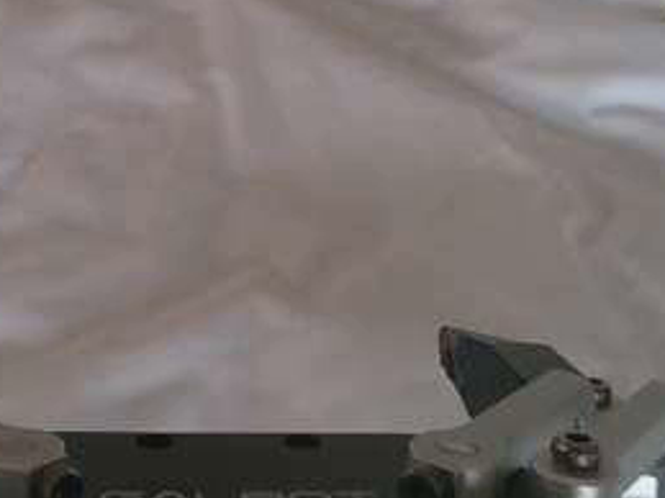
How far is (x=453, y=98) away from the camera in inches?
17.41

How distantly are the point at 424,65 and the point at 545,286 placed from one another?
150mm

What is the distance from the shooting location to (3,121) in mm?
448

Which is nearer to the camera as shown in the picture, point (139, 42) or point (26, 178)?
point (26, 178)

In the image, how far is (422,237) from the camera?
377 millimetres

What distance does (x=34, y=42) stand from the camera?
0.484m

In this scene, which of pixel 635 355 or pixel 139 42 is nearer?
pixel 635 355

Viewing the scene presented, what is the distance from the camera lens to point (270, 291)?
36.3 centimetres

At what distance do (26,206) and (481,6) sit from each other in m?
0.235

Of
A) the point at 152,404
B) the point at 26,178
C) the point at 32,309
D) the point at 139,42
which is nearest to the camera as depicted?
the point at 152,404

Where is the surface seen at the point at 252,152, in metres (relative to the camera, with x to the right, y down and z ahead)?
(-0.034, -0.041, 0.423)

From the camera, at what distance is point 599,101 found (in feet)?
1.427

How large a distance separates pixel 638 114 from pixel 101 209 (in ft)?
0.725

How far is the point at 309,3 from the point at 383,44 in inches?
1.98

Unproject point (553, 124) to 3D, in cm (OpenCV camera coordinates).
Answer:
(8.9, -5.2, 42.9)

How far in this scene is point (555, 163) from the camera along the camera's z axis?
0.406 metres

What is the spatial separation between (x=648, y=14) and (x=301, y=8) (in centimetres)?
15.7

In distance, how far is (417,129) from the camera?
427mm

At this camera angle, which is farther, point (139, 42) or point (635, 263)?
point (139, 42)

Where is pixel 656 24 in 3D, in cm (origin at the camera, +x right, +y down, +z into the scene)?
(13.8, -9.8, 45.5)

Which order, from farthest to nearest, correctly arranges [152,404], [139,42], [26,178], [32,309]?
[139,42], [26,178], [32,309], [152,404]

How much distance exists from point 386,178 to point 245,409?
0.402 feet

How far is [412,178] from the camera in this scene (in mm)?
403
